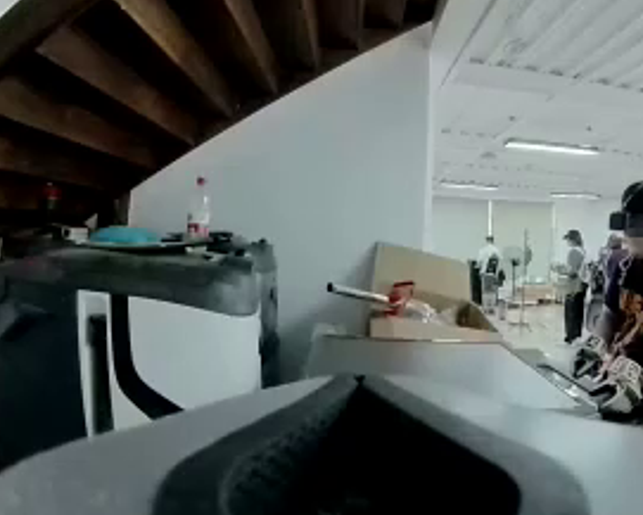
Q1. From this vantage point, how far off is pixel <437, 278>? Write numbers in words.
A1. Two hundred three centimetres.

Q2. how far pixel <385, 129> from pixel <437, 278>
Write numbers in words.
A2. Ninety-six centimetres.

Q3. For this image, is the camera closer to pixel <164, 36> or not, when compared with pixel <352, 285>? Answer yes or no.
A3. Yes.

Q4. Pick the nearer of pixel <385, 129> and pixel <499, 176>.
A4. Pixel <385, 129>.

